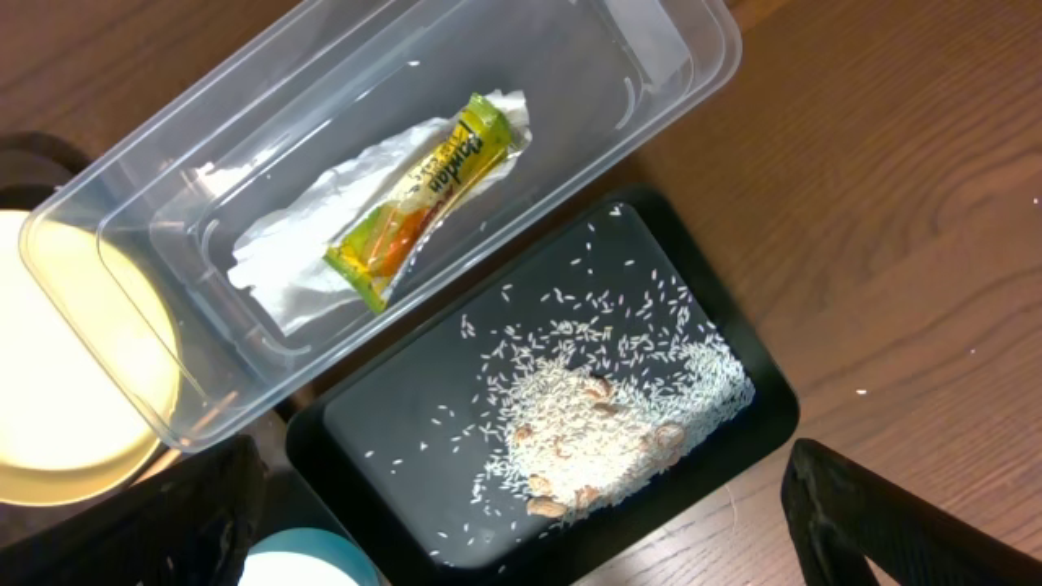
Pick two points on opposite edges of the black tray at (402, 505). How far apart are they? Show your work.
Physical size ≈ 20.1 cm
Opposite edges: (458, 299), (625, 548)
Size in the image = √((625 − 458)² + (548 − 299)²) = 300 px
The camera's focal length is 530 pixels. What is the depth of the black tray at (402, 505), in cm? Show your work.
Depth = focal length × physical size / size in the image = 530 × 20.1 / 300 = 35.5 cm
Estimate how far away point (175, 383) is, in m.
0.33
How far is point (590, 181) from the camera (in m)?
0.33
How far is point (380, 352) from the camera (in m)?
0.35
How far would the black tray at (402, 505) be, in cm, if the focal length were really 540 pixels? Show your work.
Depth = focal length × physical size / size in the image = 540 × 20.1 / 300 = 36.2 cm
